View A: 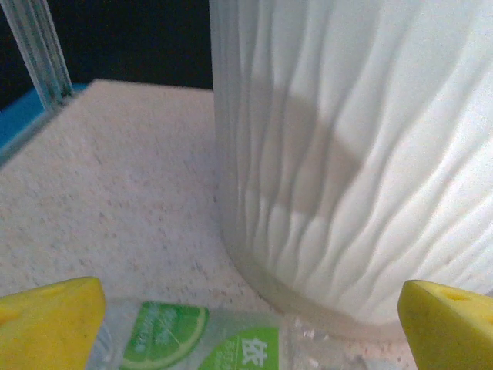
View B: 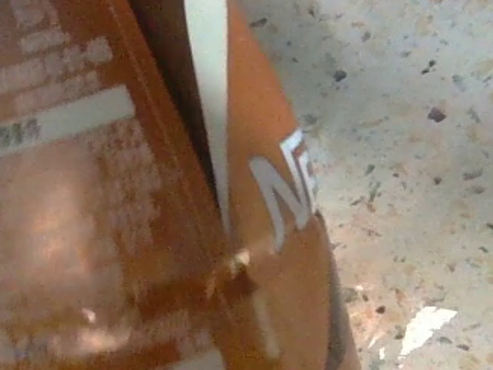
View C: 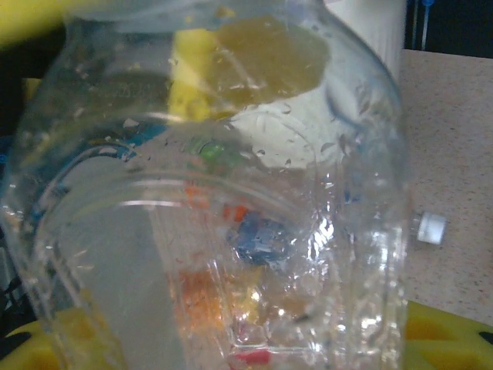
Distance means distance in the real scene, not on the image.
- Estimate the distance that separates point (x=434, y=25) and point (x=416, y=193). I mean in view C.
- 324 mm
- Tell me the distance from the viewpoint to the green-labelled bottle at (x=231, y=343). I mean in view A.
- 140 mm
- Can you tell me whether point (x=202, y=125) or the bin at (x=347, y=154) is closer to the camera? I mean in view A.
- the bin at (x=347, y=154)
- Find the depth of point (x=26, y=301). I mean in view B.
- 64 mm
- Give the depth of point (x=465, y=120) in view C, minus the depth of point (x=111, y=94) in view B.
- 356 mm
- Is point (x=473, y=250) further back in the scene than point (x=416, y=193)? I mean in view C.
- no
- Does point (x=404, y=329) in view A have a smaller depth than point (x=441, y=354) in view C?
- no
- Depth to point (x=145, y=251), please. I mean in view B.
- 64 mm
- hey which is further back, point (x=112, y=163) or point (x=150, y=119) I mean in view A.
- point (x=150, y=119)
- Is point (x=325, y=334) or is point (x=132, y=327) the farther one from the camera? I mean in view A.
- point (x=325, y=334)
